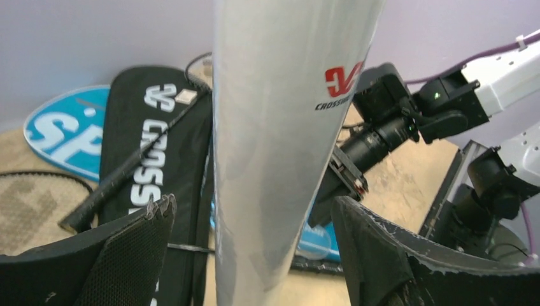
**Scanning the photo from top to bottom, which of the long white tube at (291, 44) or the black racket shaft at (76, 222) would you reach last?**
the black racket shaft

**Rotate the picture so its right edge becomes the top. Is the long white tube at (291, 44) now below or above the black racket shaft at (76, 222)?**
above

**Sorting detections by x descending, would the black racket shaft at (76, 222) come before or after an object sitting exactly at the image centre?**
after

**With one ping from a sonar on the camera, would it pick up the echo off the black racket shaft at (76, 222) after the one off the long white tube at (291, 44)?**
yes

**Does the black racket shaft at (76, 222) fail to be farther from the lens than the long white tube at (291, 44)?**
no

